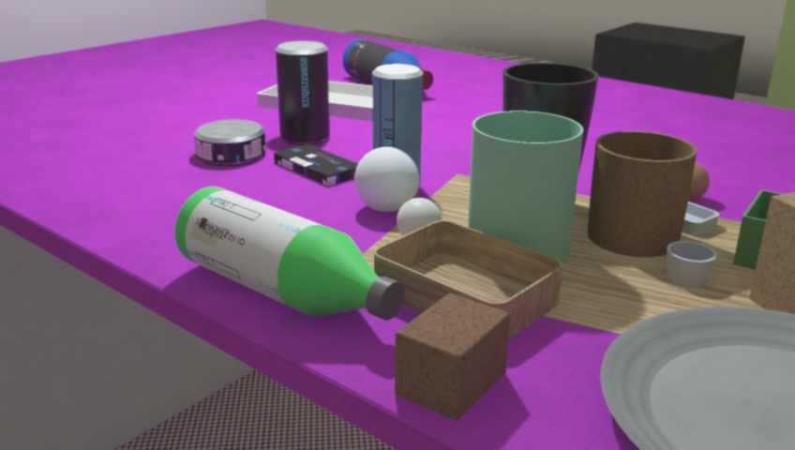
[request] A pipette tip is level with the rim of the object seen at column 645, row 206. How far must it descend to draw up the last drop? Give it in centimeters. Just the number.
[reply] 9.2
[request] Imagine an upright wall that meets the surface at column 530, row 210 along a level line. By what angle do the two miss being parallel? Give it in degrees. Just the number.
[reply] 0
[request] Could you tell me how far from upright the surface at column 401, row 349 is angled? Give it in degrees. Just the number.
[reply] 0
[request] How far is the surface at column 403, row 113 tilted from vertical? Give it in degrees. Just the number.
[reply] 0
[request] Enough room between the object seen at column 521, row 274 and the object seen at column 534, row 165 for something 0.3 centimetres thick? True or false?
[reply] True.
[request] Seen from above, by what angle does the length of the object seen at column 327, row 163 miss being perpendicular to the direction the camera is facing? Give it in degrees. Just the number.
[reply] 47
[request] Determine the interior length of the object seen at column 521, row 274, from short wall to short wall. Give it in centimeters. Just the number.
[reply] 12.9
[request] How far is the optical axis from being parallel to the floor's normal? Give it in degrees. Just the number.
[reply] 66
